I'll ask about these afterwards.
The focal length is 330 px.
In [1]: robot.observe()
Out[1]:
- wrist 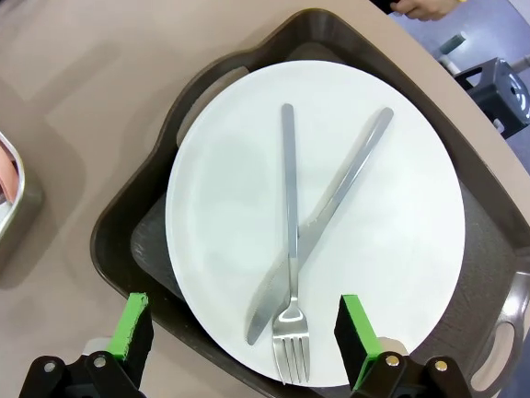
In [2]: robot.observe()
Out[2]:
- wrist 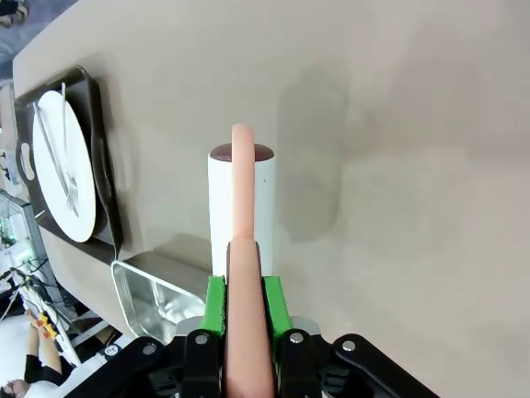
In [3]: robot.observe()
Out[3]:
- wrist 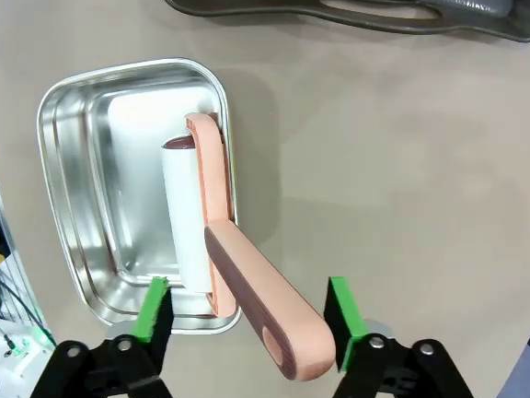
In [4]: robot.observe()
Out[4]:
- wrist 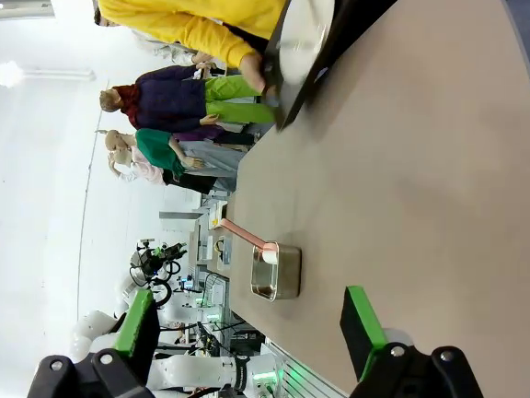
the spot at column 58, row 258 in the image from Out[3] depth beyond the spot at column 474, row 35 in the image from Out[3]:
7.6 centimeters
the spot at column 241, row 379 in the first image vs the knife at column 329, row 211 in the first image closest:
the spot at column 241, row 379 in the first image
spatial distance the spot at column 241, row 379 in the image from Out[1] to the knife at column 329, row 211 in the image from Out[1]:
14.3 centimeters
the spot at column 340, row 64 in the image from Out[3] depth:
21.7 centimeters
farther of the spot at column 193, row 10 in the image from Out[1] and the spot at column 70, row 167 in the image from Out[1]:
the spot at column 193, row 10 in the image from Out[1]
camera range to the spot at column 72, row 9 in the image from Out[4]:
293.6 centimeters
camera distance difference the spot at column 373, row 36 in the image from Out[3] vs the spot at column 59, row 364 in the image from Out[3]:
12.4 centimeters
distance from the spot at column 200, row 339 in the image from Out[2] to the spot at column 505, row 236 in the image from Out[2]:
20.6 centimeters
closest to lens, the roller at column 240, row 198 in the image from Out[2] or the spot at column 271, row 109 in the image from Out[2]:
the roller at column 240, row 198 in the image from Out[2]
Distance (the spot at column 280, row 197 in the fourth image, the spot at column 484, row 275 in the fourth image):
60.9 centimeters
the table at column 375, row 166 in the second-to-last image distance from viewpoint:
24.0 centimeters
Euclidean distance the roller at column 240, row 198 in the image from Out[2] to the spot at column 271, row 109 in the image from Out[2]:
11.0 centimeters
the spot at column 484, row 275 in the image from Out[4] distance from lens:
27.2 centimeters
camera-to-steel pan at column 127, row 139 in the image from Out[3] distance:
23.7 centimeters
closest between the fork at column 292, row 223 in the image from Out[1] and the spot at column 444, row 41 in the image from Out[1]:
the fork at column 292, row 223 in the image from Out[1]
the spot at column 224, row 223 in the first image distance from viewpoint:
23.3 centimeters
